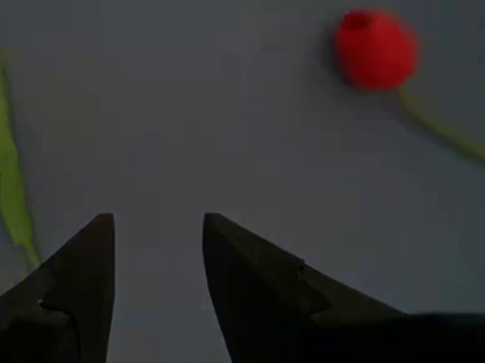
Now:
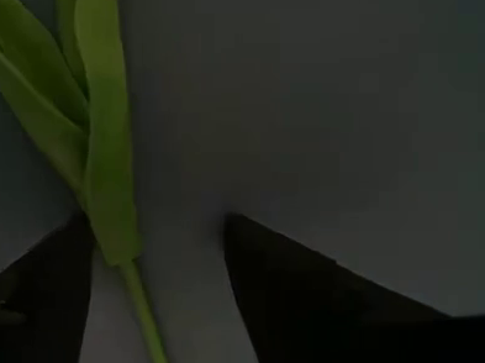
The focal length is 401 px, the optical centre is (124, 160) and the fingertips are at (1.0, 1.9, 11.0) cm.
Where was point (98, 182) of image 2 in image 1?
[6, 197]
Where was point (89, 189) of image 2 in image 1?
[2, 201]
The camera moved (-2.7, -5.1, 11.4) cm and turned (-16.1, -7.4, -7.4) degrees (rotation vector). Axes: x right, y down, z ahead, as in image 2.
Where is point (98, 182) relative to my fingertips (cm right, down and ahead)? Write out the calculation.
Same point in image 1: (6, 197)
Lens distortion: small
Corrected for the turn = (6, 197) rotated by (16.1, 7.4, 7.4) degrees = (63, 72)
Shift in y = 72 - 182 = -110 px
Pixels from centre = 72 - 160 = -88 px
Depth = (focal length * move down - pixels from centre * move ahead) / shift = (401 * (-5.1) - (-88) * 11.4) / (-110) = (-2045.1 - (-1003.2)) / (-110) = -1041.9 / (-110) = 9.5 cm
Right of the camera = (x - centre x) * depth / focal length = (98 - 124) * 9.5 / 401 = -0.6 cm
Down from the camera = (y - centre y) * depth / focal length = (182 - 160) * 9.5 / 401 = 0.5 cm
Offset = (right, down, depth) - fingertips = (-0.6, 0.5, 9.5) - (1.0, 1.9, 11.0) = (-1.6, -1.4, -1.5) cm
If I closed now, would that point be between the fingertips? maybe
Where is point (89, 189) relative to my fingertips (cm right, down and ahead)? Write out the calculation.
Same point in image 1: (2, 201)
Lens distortion: small
Corrected for the turn = (2, 201) rotated by (16.1, 7.4, 7.4) degrees = (59, 75)
Shift in y = 75 - 189 = -114 px
Pixels from centre = 75 - 160 = -85 px
Depth = (focal length * move down - pixels from centre * move ahead) / shift = (401 * (-5.1) - (-85) * 11.4) / (-114) = (-2045.1 - (-969)) / (-114) = -1076.1 / (-114) = 9.4 cm
Right of the camera = (x - centre x) * depth / focal length = (89 - 124) * 9.4 / 401 = -0.8 cm
Down from the camera = (y - centre y) * depth / focal length = (189 - 160) * 9.4 / 401 = 0.7 cm
Offset = (right, down, depth) - fingertips = (-0.8, 0.7, 9.4) - (1.0, 1.9, 11.0) = (-1.8, -1.2, -1.6) cm
If I closed now, would that point be between the fingertips? maybe
